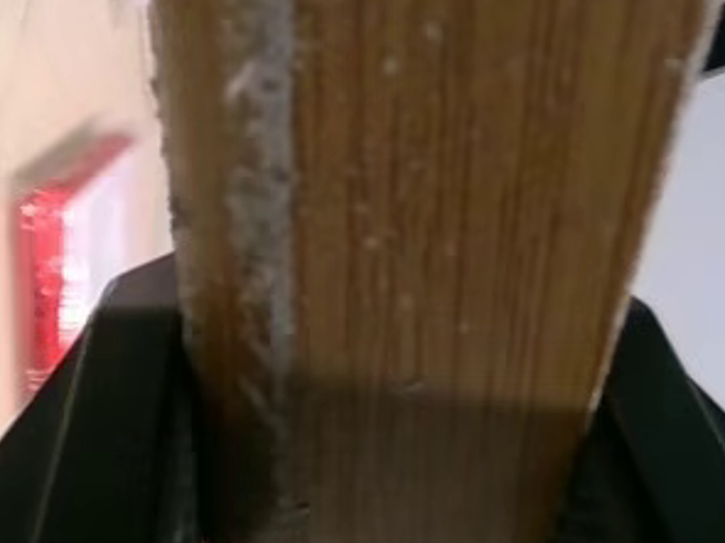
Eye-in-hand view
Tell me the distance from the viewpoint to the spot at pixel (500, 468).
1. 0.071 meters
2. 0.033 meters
1. 0.071 meters
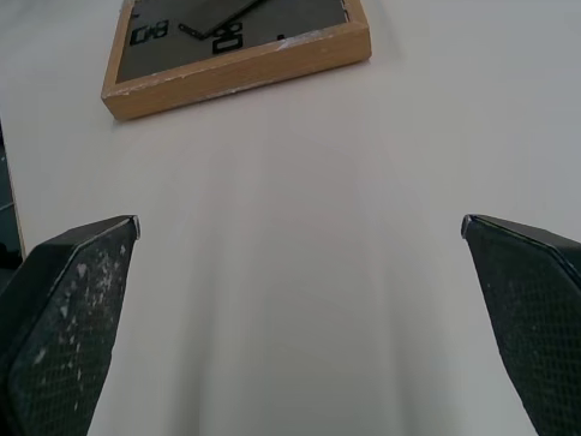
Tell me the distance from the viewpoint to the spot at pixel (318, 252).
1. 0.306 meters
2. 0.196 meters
2. 0.196 meters
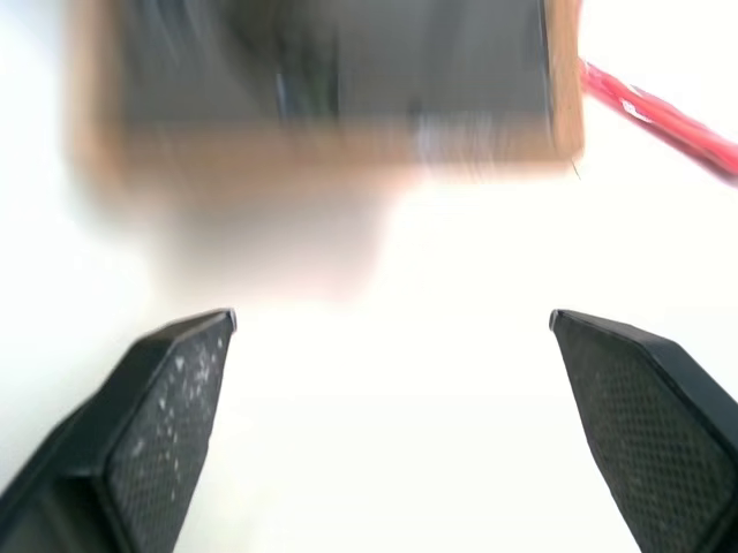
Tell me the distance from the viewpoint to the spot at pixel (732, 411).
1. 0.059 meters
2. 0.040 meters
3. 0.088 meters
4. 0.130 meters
1. 0.059 meters
